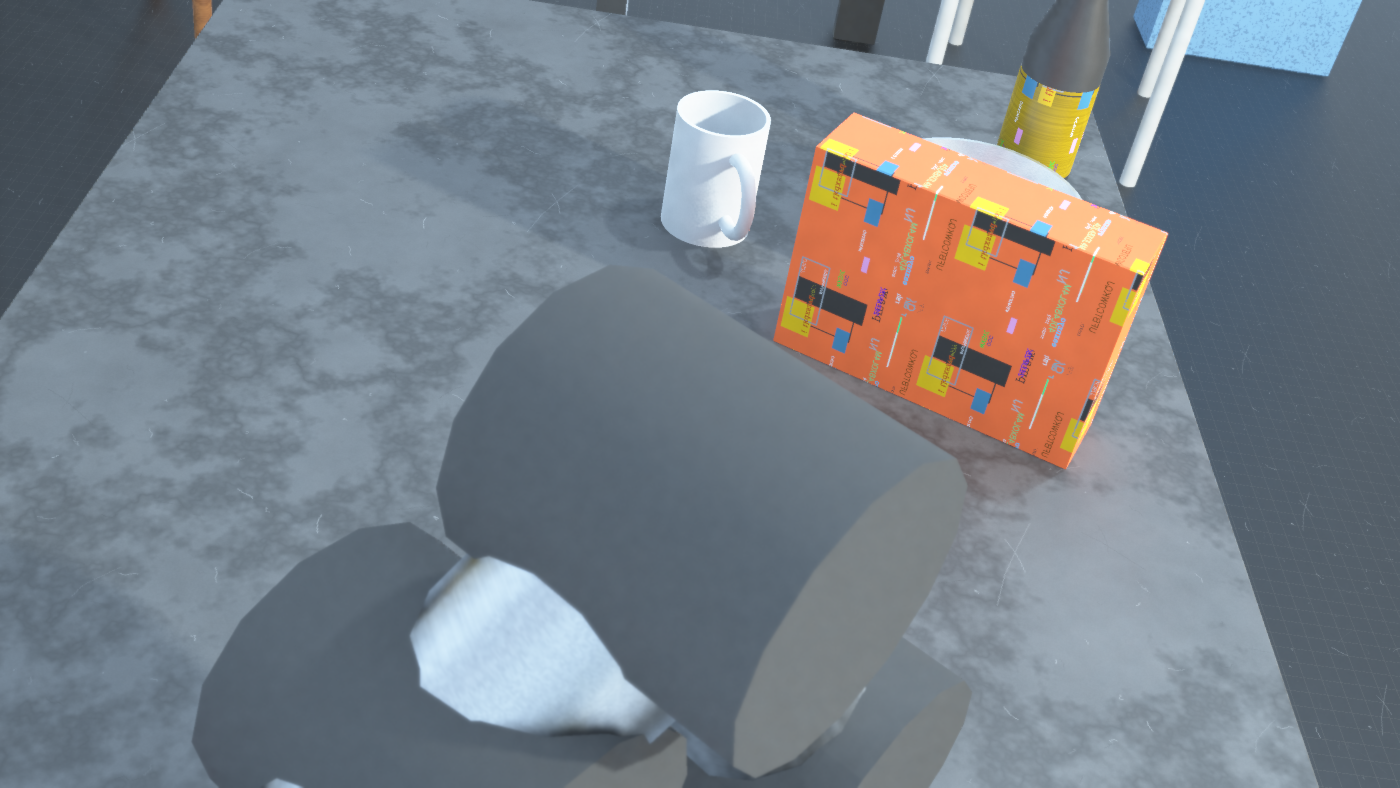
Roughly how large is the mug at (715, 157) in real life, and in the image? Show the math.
Real size ≈ 11.1 cm
Edge pixels: (700, 245), (727, 92)
Apparent size = √((727 − 700)² + (245 − 92)²) = 155 px
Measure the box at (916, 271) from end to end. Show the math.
Real size ≈ 21.0 cm
Edge pixels: (799, 224), (1119, 352)
Apparent size = √((1119 − 799)² + (352 − 224)²) = 345 px
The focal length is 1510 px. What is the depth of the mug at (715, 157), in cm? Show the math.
Distance = focal length × real size / apparent size = 1510 × 11.1 / 155 = 108.1 cm
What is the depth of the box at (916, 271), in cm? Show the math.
Distance = focal length × real size / apparent size = 1510 × 21.0 / 345 = 91.9 cm
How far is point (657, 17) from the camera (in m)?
2.869
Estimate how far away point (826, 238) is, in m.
0.940
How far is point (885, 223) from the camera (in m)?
0.914
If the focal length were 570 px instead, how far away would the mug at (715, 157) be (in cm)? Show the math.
Distance = focal length × real size / apparent size = 570 × 11.1 / 155 = 40.8 cm
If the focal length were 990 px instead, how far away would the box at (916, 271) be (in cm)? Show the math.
Distance = focal length × real size / apparent size = 990 × 21.0 / 345 = 60.3 cm
